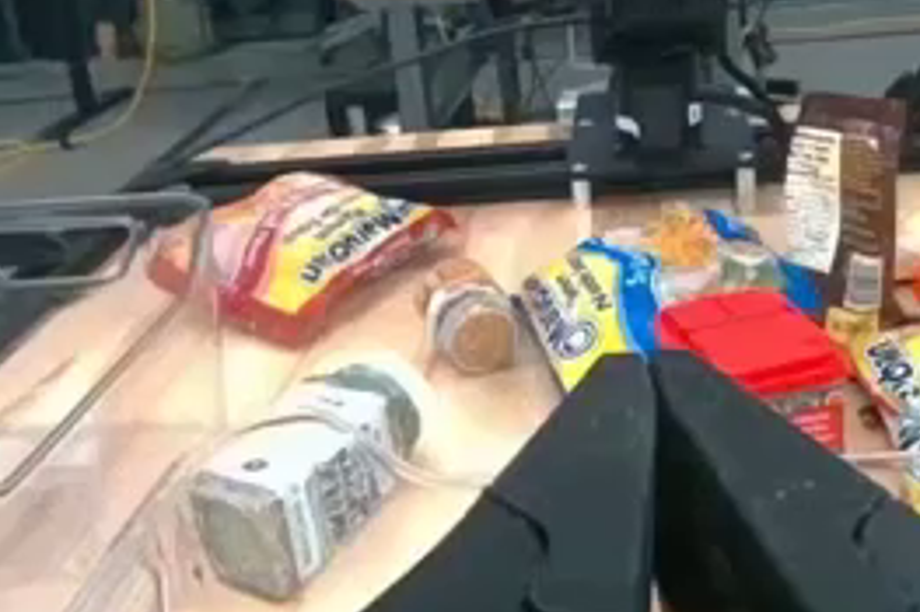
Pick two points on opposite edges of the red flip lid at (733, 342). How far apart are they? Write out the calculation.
True span: about 6.0 cm
Endpoints: (662, 342), (837, 342)
Span in pixels = 837 - 662 = 175 px
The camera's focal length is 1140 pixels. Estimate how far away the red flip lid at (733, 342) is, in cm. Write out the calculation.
Distance = focal length * true span / span in pixels = 1140 * 6.0 / 175 = 39.1 cm
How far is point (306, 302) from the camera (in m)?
0.58
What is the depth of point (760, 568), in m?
0.07
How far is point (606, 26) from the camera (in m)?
0.71
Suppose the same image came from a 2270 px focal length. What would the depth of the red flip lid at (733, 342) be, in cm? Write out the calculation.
Distance = focal length * true span / span in pixels = 2270 * 6.0 / 175 = 77.8 cm
